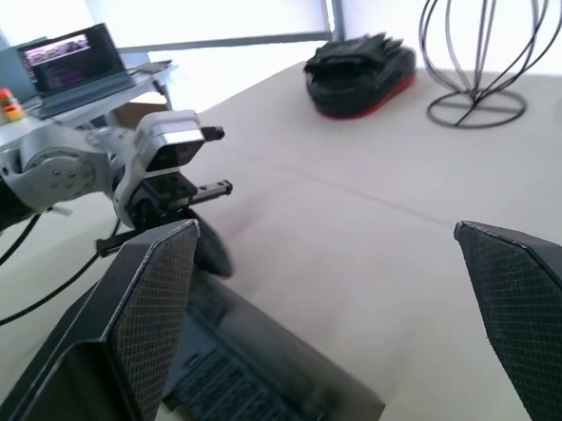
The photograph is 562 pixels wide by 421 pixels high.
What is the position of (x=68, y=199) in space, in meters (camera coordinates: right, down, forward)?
(-0.193, -0.010, 0.336)

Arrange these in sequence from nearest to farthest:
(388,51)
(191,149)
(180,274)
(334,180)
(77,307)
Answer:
1. (77,307)
2. (180,274)
3. (191,149)
4. (334,180)
5. (388,51)

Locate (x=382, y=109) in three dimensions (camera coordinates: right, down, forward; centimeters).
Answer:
(16.7, -16.6, 61.6)

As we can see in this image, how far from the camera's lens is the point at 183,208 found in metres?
0.325

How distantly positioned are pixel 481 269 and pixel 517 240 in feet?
0.050

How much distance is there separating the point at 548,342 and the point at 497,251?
0.85 inches

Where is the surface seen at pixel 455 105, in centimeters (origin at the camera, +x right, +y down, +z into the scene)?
(26.1, -15.7, 56.3)

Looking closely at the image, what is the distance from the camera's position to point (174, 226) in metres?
0.091

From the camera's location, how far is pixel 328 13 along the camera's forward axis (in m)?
1.026

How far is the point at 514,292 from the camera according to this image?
0.077 m

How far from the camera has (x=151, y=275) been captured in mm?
71

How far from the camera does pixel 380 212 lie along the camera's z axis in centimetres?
40.5

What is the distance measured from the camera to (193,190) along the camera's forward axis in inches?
12.65

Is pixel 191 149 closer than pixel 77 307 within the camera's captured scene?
No

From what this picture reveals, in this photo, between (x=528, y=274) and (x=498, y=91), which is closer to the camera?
(x=528, y=274)

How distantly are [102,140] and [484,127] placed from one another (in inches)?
18.16

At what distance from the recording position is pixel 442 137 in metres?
0.502

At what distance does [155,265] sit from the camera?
0.073 metres

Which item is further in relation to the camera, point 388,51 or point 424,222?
point 388,51

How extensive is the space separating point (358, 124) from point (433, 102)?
0.122m

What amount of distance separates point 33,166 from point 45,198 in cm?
3.0

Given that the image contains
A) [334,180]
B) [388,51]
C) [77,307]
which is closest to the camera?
[77,307]

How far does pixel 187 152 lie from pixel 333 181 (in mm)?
226
